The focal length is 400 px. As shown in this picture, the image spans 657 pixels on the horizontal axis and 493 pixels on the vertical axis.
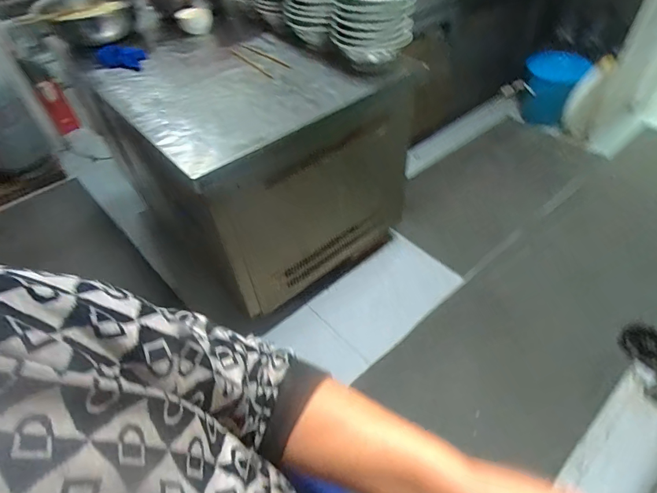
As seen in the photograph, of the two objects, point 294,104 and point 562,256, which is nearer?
point 294,104

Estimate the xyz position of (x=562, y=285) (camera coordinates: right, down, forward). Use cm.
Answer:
(94.4, 15.8, 162.4)

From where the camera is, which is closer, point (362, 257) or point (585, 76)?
point (362, 257)

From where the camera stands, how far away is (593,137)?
207.3cm

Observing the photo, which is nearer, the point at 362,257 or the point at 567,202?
the point at 362,257

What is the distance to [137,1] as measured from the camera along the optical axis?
51.78 inches

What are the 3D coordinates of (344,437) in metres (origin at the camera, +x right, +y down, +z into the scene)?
(0.012, 0.144, 0.304)

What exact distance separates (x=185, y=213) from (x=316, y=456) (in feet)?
3.503

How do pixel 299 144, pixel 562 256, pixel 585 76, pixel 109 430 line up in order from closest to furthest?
pixel 109 430 → pixel 299 144 → pixel 562 256 → pixel 585 76

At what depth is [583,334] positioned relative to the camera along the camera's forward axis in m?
1.473

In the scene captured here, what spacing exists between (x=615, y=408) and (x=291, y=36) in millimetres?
1630

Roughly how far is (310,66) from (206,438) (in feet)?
3.778

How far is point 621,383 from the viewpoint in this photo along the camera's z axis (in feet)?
4.361

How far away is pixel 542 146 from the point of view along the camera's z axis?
1900mm

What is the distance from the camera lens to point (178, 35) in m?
1.442

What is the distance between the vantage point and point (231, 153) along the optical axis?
3.139 ft

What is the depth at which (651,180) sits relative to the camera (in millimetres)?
1641

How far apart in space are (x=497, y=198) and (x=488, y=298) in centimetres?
51.2

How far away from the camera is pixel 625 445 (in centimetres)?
124.6

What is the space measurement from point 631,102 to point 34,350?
112.07 inches

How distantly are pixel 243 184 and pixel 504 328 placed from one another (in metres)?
1.091

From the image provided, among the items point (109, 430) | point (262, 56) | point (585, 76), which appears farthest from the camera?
point (585, 76)

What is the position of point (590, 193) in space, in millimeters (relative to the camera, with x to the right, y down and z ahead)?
(1172, -236, 1798)
